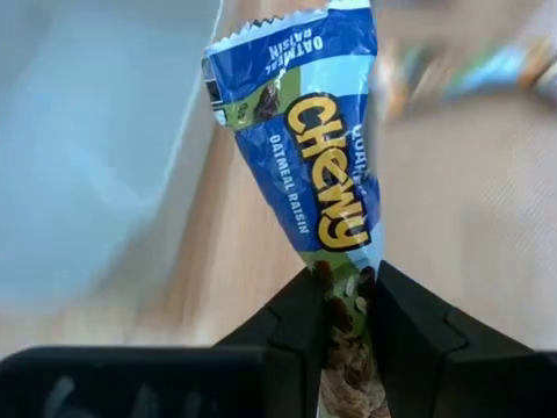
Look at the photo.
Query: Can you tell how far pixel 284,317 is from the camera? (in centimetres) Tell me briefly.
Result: Close to 7 cm.
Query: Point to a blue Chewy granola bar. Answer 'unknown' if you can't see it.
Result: 306,151
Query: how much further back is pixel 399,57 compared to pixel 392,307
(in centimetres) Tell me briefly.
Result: 18 cm farther.
